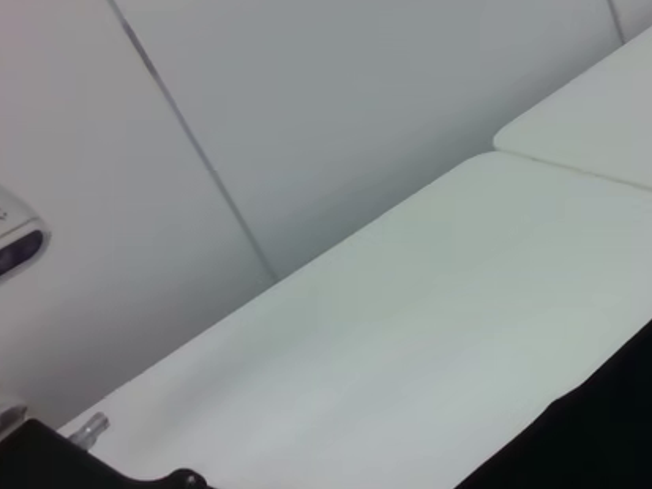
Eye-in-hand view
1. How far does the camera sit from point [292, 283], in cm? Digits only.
77.4
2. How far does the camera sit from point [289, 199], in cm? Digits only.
83.6
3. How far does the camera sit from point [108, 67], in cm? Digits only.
75.6
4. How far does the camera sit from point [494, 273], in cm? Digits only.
63.4
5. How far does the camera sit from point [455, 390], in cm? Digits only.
54.5
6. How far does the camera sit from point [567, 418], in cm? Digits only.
47.5
